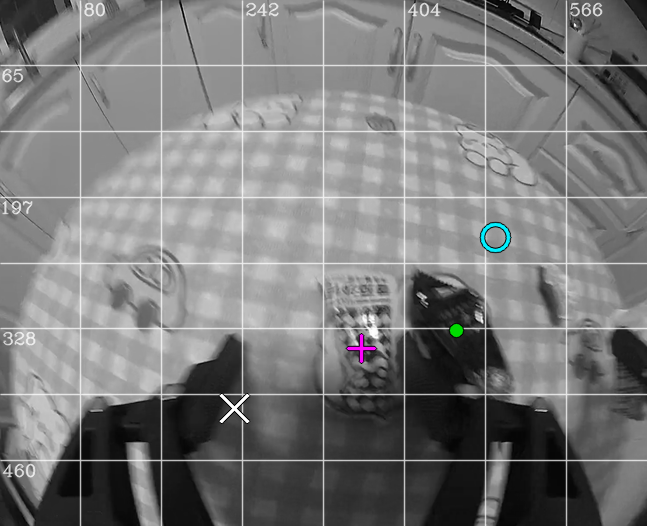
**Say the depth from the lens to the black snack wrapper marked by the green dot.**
roughly 10.6 centimetres

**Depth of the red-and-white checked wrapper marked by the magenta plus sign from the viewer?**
roughly 10.3 centimetres

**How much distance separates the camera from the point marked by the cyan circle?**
roughly 14.4 centimetres

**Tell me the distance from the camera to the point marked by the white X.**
roughly 10.6 centimetres

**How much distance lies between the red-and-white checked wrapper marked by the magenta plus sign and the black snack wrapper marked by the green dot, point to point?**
roughly 4.3 centimetres

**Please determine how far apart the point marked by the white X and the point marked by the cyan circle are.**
roughly 17.5 centimetres

